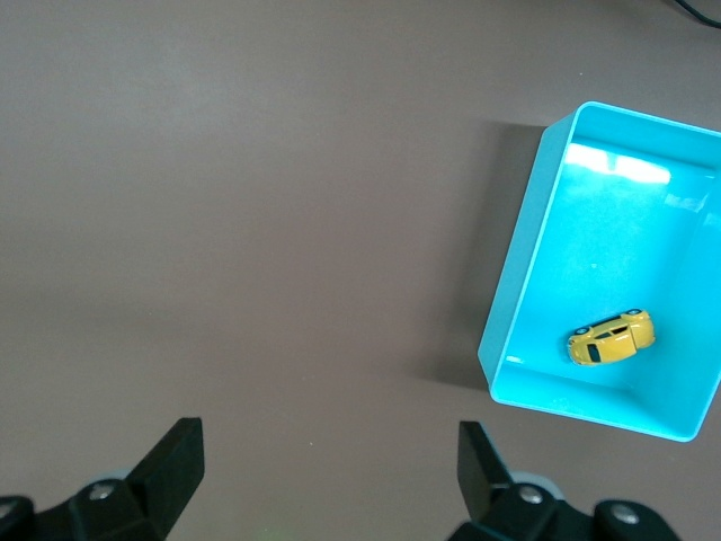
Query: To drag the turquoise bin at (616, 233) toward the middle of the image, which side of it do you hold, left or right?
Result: Left
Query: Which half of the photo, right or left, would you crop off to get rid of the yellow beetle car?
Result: Right
